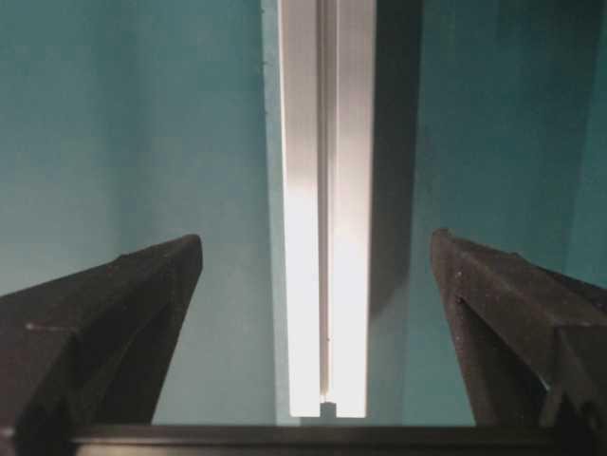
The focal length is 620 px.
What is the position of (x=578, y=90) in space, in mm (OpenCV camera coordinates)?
(109, -57, 242)

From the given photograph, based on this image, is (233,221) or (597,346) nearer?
(597,346)

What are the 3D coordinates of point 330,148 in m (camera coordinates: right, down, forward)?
(0.010, -0.030, 0.210)

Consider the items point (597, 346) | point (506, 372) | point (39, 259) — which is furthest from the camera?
point (39, 259)

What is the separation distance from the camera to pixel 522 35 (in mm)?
235

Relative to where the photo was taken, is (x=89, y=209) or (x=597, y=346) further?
(x=89, y=209)

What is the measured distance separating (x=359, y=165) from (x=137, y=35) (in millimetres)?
104

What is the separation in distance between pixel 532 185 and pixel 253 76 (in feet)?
0.404

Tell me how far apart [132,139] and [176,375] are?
115 millimetres

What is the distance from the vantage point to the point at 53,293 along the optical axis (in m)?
0.102

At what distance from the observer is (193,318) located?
11.21 inches

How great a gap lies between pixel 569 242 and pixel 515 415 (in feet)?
0.549

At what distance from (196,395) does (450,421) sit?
0.409 feet

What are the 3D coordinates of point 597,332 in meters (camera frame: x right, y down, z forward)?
(0.042, 0.014, 0.087)

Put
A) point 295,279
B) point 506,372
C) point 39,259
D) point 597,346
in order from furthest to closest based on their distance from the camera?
point 39,259
point 295,279
point 506,372
point 597,346

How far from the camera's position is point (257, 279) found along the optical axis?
27.7cm

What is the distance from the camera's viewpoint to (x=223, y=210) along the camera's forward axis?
0.868 feet

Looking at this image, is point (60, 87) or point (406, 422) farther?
point (406, 422)

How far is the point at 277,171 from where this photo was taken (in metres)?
0.257

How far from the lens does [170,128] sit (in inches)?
9.92

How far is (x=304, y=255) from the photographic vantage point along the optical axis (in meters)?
0.218

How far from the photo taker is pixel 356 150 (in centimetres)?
20.5

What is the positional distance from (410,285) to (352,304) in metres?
0.057
